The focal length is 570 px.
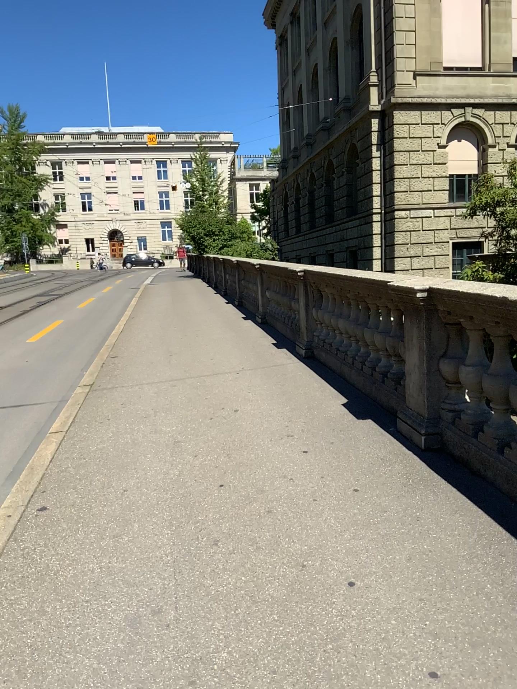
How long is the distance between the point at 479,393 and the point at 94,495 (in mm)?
2307

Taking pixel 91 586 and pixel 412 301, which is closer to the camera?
pixel 91 586

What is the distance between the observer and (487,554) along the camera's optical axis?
246 cm

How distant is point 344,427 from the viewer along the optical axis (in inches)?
164

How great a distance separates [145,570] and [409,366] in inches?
85.5

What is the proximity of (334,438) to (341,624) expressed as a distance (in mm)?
1896

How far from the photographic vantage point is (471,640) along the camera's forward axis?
6.45 feet

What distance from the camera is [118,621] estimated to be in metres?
2.19

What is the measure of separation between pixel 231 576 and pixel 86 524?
3.18 feet

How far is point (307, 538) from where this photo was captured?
2.70m

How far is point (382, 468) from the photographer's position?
11.2ft

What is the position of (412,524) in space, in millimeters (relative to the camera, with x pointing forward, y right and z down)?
(2750, 730, 873)

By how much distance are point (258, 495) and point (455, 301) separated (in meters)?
1.55

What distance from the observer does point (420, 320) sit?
3.71 metres

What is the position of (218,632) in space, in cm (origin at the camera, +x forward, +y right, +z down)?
(209, -15, 106)

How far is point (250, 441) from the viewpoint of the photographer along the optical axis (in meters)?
3.95

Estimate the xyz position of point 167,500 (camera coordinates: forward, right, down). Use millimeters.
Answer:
(3211, -518, 884)

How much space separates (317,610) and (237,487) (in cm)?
119

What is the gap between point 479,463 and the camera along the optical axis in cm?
318
